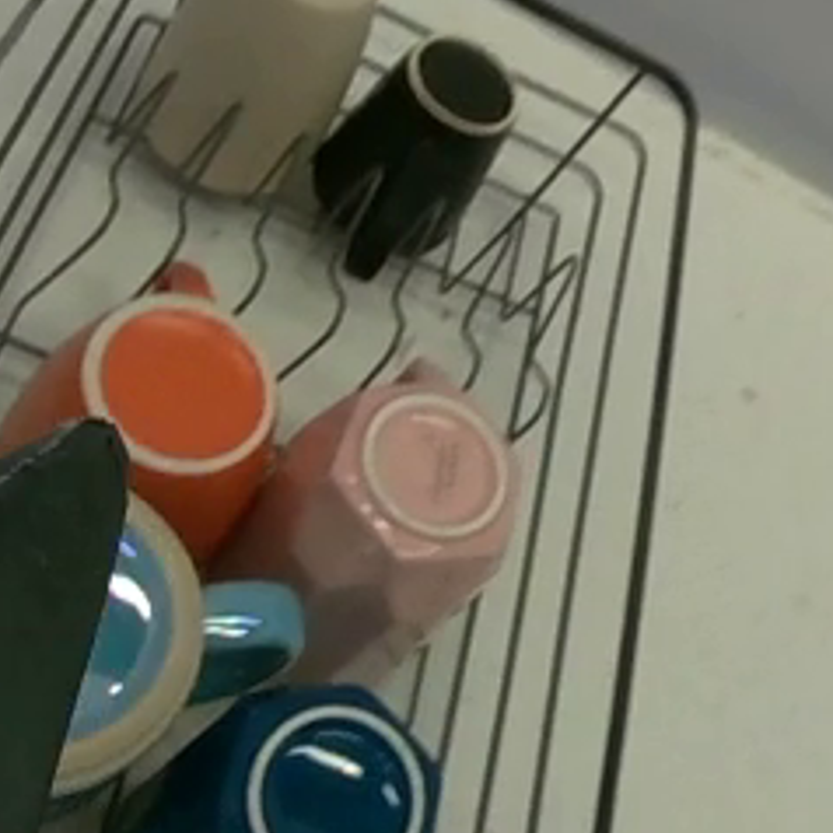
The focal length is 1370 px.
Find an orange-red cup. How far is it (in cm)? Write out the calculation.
Position in the image: (162, 365)
Edges: (68, 343), (271, 460)
Apparent size = sqrt((271 - 68)**2 + (460 - 343)**2) = 234 px
Physical size ~ 6.7 cm
Distance = focal length * physical size / apparent size = 1370 * 6.7 / 234 = 39.2 cm
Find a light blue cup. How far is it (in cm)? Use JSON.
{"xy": [180, 645], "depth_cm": 34.6}
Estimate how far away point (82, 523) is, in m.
0.138
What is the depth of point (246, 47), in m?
0.512
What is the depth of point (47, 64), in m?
0.579
